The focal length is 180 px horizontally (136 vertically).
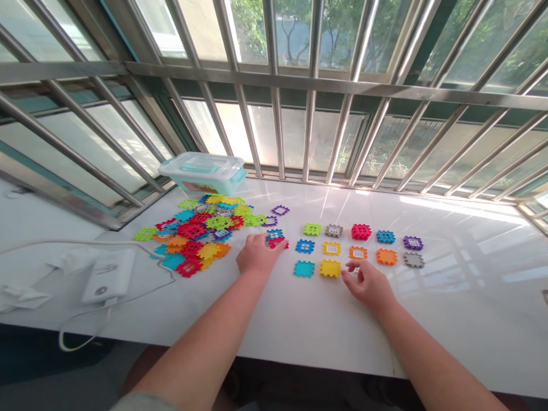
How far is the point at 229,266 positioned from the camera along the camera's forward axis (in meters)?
0.50

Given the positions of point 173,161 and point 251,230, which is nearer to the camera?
point 251,230

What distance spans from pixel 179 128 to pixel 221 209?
459 mm

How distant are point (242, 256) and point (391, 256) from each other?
0.40 m

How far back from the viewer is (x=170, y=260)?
535mm

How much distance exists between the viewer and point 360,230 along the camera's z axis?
493 millimetres

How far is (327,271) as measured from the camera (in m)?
0.43

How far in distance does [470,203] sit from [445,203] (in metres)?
0.12

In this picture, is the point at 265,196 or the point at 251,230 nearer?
the point at 251,230

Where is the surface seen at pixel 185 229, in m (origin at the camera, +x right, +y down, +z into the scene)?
(-0.251, 0.094, 0.588)

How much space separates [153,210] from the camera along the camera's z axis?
0.71m

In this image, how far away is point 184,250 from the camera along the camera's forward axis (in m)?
0.54

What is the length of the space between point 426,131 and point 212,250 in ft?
2.86

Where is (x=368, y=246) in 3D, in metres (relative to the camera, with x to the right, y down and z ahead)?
(0.289, 0.164, 0.488)

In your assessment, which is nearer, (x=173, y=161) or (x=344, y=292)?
(x=344, y=292)

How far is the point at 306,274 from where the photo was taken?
447 mm

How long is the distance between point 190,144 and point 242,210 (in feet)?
1.56

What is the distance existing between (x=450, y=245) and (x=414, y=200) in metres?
0.64

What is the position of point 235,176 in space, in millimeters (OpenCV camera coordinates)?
(-125, -134, 667)

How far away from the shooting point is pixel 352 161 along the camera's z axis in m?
0.67

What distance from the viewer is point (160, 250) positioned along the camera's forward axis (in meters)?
0.57
